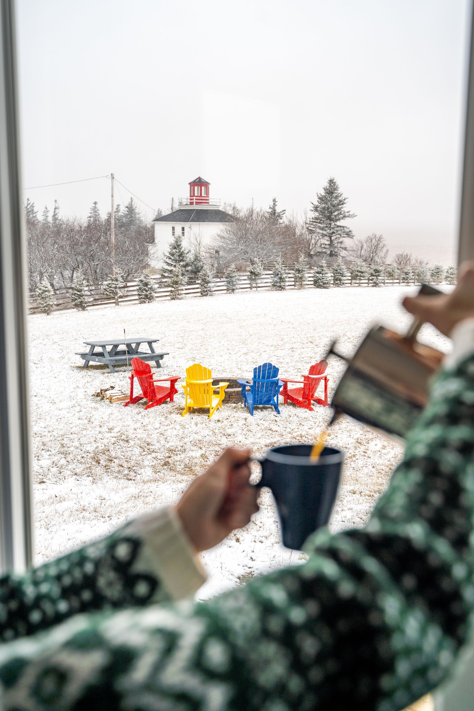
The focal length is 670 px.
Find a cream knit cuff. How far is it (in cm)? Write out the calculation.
Location: (170, 552)
Edge pixels: (150, 513), (192, 594)
Size in the image = sqrt((192 - 150)^2 + (594 - 513)^2) = 91 px
Actual size: about 8.4 cm
Distance = focal length * actual size / size in the image = 670 * 8.4 / 91 = 61.8 cm
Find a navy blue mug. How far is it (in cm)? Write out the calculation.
Location: (301, 488)
Edge pixels: (299, 549), (302, 444)
Size in the image = sqrt((302 - 299)^2 + (549 - 444)^2) = 105 px
Actual size: about 11.3 cm
Distance = focal length * actual size / size in the image = 670 * 11.3 / 105 = 72.1 cm
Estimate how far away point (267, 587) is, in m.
0.52
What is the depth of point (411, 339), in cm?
67.3
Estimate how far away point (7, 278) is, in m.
1.03
